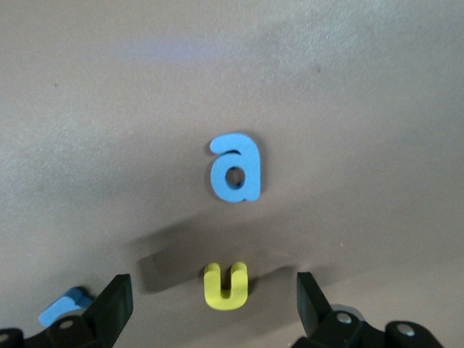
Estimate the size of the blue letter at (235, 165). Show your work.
Actual size ≈ 3.3 cm
Opposite edges: (235, 133), (235, 201)
Size in pixels = 201 − 133 = 68 px
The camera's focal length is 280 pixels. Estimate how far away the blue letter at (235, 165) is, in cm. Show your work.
Depth = focal length × actual size / size in pixels = 280 × 3.3 / 68 = 13.6 cm
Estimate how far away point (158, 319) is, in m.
0.161
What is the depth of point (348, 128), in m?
0.137
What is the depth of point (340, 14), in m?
0.125
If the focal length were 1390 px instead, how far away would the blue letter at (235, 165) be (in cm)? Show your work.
Depth = focal length × actual size / size in pixels = 1390 × 3.3 / 68 = 67.5 cm
